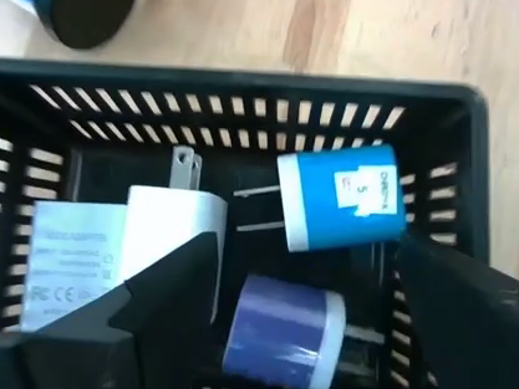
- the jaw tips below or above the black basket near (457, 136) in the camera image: Below
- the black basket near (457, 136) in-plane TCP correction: Right 1.7 inches, up 1.1 inches
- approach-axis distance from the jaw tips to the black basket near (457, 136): 0.6 inches
